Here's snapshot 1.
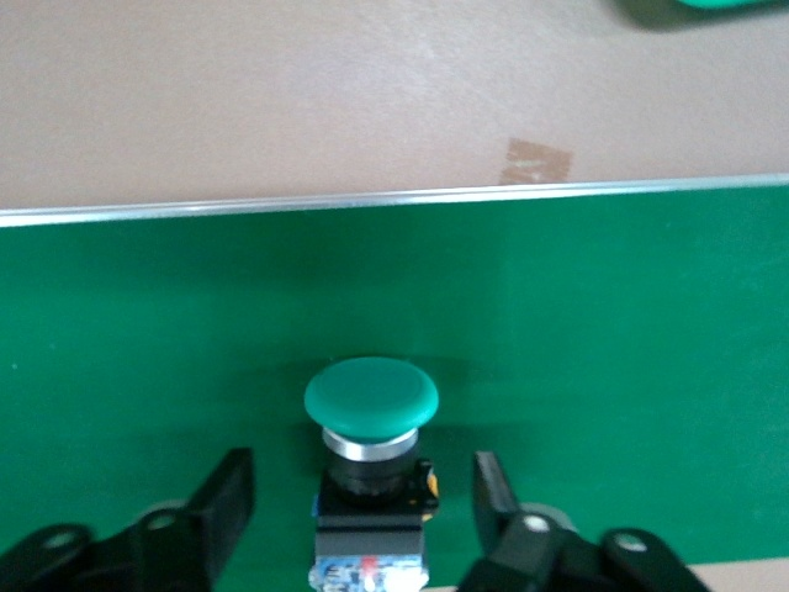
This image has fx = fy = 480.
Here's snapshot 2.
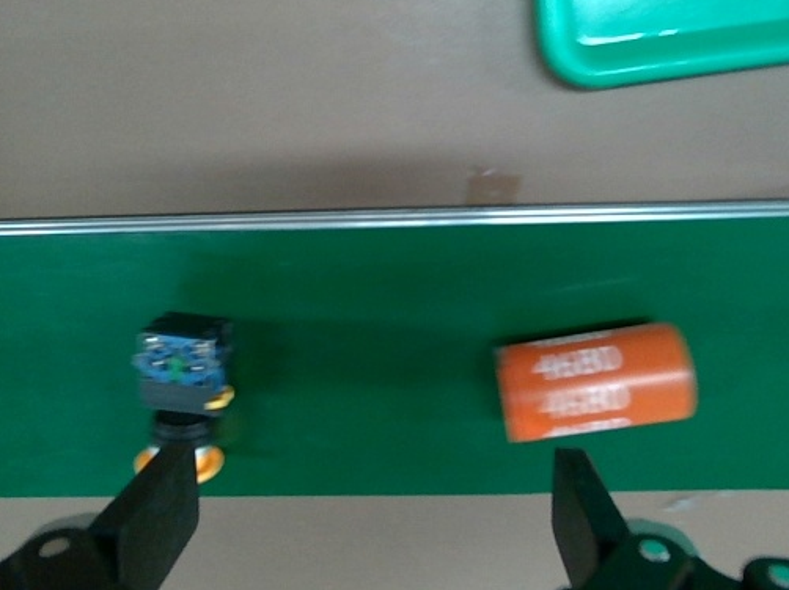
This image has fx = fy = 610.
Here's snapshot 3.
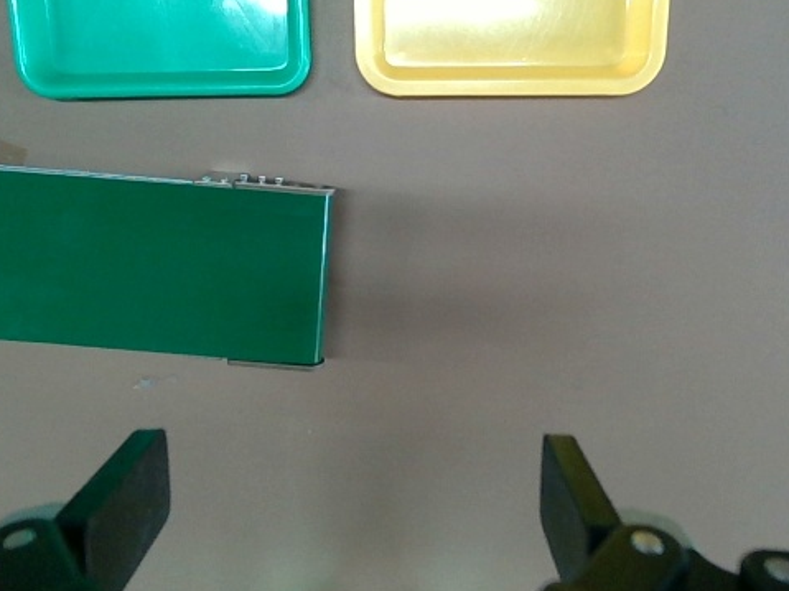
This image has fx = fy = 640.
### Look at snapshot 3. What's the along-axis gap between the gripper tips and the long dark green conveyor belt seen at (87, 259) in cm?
36.8

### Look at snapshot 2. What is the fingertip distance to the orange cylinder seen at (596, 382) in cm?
14.0

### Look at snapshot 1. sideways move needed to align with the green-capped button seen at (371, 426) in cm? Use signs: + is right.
0.3

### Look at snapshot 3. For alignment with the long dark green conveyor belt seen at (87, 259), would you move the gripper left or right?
left

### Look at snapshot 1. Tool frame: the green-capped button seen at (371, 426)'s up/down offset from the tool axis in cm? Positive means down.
-2.7

